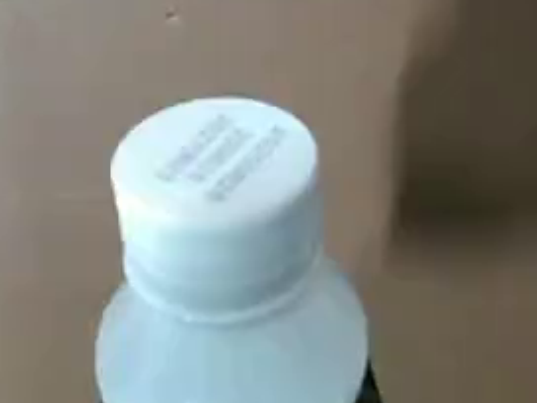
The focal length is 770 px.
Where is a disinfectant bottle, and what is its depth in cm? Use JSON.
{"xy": [233, 332], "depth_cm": 10.4}
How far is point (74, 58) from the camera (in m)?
0.18
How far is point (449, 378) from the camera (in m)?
0.24
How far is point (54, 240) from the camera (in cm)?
22.2
